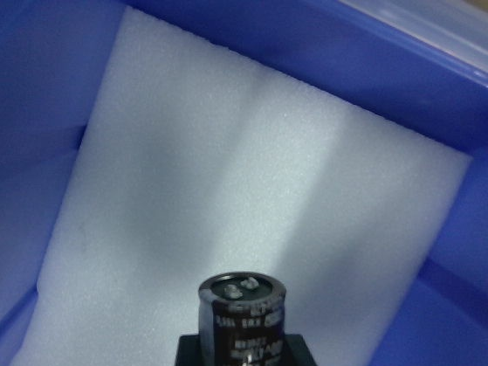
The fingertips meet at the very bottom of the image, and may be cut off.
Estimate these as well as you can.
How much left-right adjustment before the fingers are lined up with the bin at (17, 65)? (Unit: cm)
6.7 centimeters left
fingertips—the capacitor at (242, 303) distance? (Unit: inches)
1.8 inches
